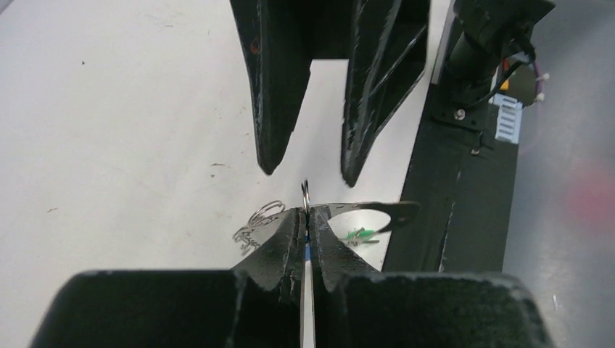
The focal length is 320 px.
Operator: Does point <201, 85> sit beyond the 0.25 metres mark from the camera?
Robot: Yes
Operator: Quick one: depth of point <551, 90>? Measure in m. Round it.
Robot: 0.44
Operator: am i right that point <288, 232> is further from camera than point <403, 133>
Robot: No
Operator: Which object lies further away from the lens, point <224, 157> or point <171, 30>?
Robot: point <171, 30>
